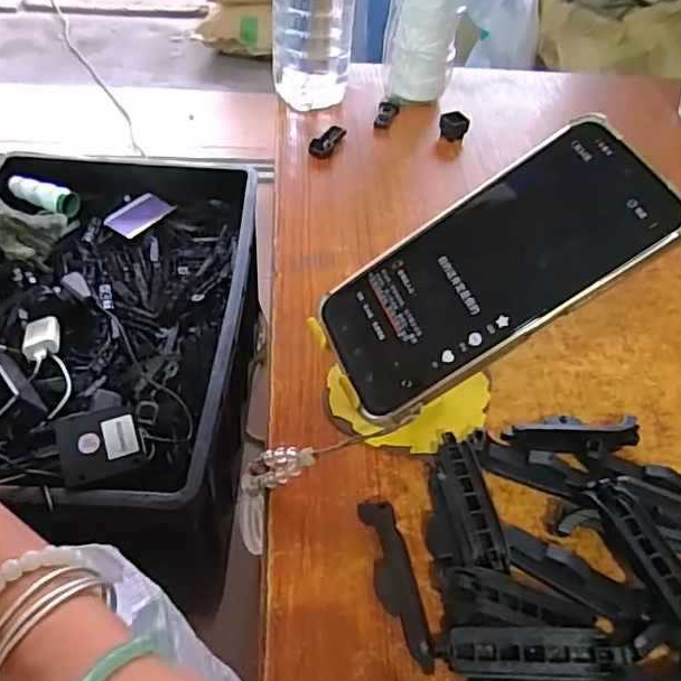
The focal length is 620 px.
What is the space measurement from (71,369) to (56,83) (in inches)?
51.91

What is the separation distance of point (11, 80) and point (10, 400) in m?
1.461

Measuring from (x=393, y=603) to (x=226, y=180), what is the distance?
2.766 ft

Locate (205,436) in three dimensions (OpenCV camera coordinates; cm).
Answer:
(-14.6, 10.3, 67.5)

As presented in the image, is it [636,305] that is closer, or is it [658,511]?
[658,511]

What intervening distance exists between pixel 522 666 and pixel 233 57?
201.4 cm

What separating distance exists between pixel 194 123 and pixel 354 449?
5.078 feet

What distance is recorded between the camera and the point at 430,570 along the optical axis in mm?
295

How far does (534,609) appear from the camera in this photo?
27.1 cm

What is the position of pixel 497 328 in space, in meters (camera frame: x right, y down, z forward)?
(0.071, -0.005, 0.281)

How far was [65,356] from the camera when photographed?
0.801 metres

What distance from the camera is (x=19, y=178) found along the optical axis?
3.175 ft

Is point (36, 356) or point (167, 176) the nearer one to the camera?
point (36, 356)

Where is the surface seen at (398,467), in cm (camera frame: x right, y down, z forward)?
(3.0, 6.7, 33.0)

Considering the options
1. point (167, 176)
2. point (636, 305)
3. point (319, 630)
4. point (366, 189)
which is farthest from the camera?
point (167, 176)

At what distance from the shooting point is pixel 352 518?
0.310 metres

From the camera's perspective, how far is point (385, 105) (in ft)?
1.862

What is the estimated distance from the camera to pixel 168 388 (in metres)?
0.768

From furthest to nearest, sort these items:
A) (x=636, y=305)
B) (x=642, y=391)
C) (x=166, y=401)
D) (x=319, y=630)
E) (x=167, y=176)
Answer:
(x=167, y=176) > (x=166, y=401) > (x=636, y=305) > (x=642, y=391) > (x=319, y=630)

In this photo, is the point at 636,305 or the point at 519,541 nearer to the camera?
the point at 519,541

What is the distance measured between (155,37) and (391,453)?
2041 mm

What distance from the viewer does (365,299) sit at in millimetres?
318

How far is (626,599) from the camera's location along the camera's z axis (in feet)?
0.933
